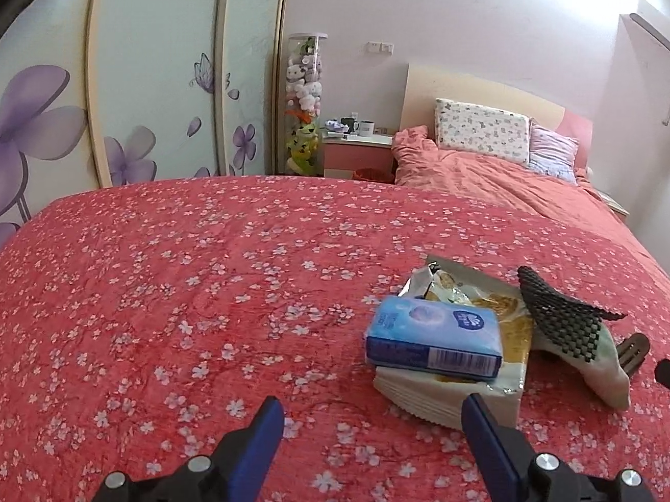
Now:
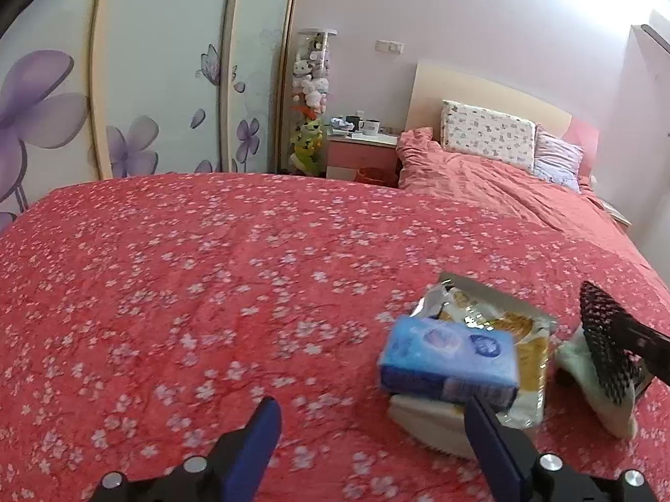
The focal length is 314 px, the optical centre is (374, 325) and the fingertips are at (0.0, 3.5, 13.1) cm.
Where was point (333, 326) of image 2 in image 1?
[320, 309]
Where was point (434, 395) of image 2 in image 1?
[418, 365]
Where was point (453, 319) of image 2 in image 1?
[439, 299]
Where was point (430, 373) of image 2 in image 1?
[414, 344]
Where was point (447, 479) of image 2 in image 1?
[431, 448]
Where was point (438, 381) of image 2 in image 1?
[421, 352]
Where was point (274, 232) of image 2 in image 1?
[266, 228]
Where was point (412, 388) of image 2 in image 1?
[396, 360]
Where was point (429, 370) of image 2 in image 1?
[413, 341]
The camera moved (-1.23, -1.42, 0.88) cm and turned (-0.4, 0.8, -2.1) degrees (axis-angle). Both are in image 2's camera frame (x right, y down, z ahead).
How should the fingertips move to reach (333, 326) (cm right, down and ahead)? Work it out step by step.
Same point in image 1: (320, 309)
Lens distortion: small
Corrected for the turn = (320, 309) rotated by (0.4, -0.8, 2.1) degrees = (316, 305)
Parallax in y = 305 - 326 = -21 px
Pixels from centre = 305 - 325 = -20 px
Depth = (focal length · move down - pixels from centre · move ahead) / parallax = (314 · (-1.42) - (-20) · 0.88) / (-21) = (-445.88 - (-17.6)) / (-21) = -428.28 / (-21) = 20.4 cm
Right of the camera = (x - centre x) · depth / focal length = (333 - 374) · 20.4 / 314 = -2.7 cm
Down from the camera = (y - centre y) · depth / focal length = (326 - 325) · 20.4 / 314 = 0.1 cm
Offset = (right, down, depth) - fingertips = (-2.7, 0.1, 20.4) - (0.0, 3.5, 13.1) = (-2.7, -3.4, 7.3) cm
Would the fingertips close on that exact spot? no
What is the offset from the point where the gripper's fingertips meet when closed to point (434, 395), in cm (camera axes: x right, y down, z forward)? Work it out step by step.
Same point in image 1: (418, 365)
Lens distortion: small
Corrected for the turn = (418, 365) rotated by (0.4, -0.8, 2.1) degrees = (412, 364)
Parallax in y = 364 - 395 = -31 px
Pixels from centre = 364 - 325 = 39 px
Depth = (focal length · move down - pixels from centre · move ahead) / parallax = (314 · (-1.42) - 39 · 0.88) / (-31) = (-445.88 - 34.32) / (-31) = -480.2 / (-31) = 15.5 cm
Right of the camera = (x - centre x) · depth / focal length = (434 - 374) · 15.5 / 314 = 3.0 cm
Down from the camera = (y - centre y) · depth / focal length = (395 - 325) · 15.5 / 314 = 3.5 cm
Offset = (right, down, depth) - fingertips = (3.0, 3.5, 15.5) - (0.0, 3.5, 13.1) = (3.0, 0.0, 2.4) cm
Would the fingertips close on that exact spot? no
